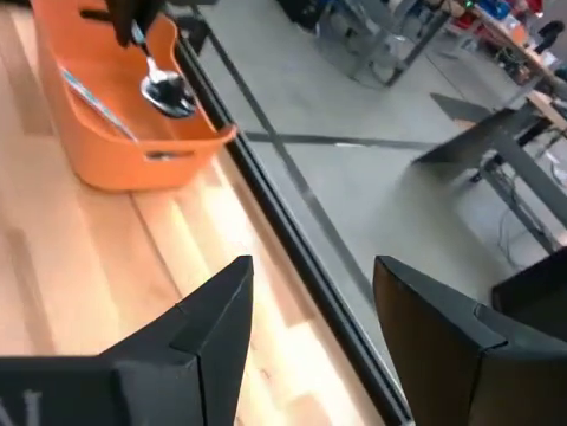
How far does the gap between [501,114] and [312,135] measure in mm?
1190

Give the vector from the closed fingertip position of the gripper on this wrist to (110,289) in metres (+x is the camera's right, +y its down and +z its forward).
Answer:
(-0.145, 0.041, 0.187)

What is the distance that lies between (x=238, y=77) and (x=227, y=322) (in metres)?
2.37

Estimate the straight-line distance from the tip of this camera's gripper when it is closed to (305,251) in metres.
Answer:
0.30

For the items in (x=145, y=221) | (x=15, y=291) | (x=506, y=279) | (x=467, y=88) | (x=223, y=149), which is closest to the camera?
(x=15, y=291)

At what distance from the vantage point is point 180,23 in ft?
1.79

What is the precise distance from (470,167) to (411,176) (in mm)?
502

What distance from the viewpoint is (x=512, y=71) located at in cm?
566.1

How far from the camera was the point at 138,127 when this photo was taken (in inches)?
16.30

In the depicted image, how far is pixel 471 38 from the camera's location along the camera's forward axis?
17.555 ft

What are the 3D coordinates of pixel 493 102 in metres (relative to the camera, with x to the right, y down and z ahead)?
(2.660, -1.402, 4.806)

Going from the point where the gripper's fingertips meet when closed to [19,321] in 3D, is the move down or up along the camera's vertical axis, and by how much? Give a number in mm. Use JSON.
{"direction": "down", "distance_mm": 54}

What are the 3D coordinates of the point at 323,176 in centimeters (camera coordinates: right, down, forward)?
(21.5, -19.7, 209.2)

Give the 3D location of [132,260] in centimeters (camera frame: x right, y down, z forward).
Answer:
(-12.5, 4.0, 32.0)

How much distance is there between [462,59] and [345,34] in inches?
105.61

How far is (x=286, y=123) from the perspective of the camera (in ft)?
7.30

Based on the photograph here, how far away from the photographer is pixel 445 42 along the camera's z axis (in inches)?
205.12

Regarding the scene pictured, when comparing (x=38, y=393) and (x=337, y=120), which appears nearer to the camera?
(x=38, y=393)

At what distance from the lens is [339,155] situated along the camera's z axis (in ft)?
7.59

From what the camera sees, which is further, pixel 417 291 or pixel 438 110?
pixel 438 110

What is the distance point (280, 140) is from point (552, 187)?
5.337ft

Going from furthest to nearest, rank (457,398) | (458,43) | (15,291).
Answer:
(458,43) > (15,291) > (457,398)

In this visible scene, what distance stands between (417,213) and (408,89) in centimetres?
181.8

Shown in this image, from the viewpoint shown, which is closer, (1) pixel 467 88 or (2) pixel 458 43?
(1) pixel 467 88

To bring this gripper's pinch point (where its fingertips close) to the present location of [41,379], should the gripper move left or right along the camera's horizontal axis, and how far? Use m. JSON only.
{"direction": "left", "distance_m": 0.033}

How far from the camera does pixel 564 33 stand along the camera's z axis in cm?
466.0

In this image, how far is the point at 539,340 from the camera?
0.06 meters
